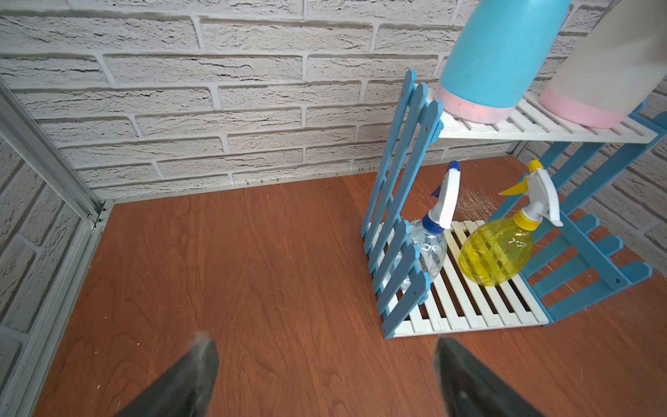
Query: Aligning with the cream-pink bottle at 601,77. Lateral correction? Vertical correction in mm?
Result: 287 right, 98 up
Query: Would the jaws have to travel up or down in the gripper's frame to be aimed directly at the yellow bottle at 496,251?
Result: down
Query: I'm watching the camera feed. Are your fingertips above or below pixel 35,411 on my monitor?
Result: above
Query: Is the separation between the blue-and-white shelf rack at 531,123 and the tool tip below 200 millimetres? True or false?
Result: false
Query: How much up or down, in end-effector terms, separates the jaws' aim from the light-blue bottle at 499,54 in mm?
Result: 114 up
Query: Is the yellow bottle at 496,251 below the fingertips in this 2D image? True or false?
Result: false
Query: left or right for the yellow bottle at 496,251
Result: right
